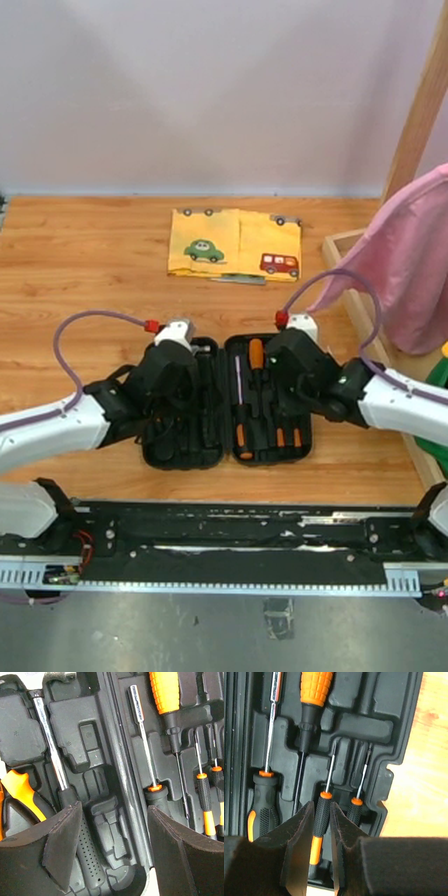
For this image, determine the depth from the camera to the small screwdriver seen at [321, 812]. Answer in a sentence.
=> The small screwdriver seen at [321, 812] sits 7 in from the camera.
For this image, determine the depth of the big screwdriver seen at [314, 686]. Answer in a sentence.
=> The big screwdriver seen at [314, 686] sits 6 in from the camera.
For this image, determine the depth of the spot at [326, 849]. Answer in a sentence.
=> The spot at [326, 849] sits 7 in from the camera.
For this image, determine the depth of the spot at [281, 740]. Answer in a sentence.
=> The spot at [281, 740] sits 7 in from the camera.
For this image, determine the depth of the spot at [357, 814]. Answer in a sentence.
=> The spot at [357, 814] sits 7 in from the camera.
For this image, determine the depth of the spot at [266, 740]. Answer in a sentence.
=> The spot at [266, 740] sits 7 in from the camera.
